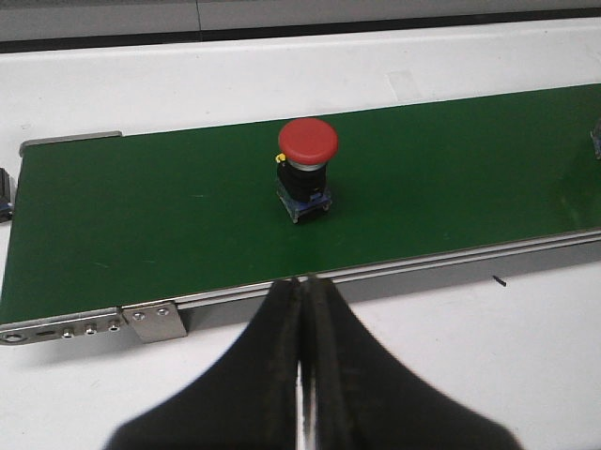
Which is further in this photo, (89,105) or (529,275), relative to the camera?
(89,105)

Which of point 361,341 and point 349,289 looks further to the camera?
point 349,289

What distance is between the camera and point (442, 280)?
0.40 m

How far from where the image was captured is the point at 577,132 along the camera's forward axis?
40.9 centimetres

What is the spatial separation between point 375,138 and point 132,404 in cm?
27.9

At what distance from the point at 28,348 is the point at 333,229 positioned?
24.7cm

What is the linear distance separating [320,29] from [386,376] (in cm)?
56.3

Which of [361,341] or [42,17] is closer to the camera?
[361,341]

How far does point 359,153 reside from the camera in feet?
1.26

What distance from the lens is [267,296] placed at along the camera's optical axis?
107mm

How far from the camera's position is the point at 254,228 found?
33.9 cm

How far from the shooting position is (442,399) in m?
0.07

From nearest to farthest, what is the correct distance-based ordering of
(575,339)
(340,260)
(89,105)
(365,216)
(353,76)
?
(340,260)
(365,216)
(575,339)
(89,105)
(353,76)

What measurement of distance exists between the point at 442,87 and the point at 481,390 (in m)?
0.33

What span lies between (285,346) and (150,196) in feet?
0.95

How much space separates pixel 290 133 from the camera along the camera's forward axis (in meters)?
0.28

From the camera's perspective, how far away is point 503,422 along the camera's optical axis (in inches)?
13.35

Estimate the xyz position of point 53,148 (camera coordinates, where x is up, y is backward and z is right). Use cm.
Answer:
(4.5, -37.1, -19.7)

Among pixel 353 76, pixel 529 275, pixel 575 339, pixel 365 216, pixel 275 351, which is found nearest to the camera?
pixel 275 351

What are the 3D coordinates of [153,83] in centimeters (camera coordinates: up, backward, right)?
(13.3, -51.2, -16.3)

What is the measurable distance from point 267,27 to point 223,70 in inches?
3.45

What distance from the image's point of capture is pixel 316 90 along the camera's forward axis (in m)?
0.52

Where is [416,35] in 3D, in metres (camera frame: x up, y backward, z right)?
(0.215, -0.587, 0.146)
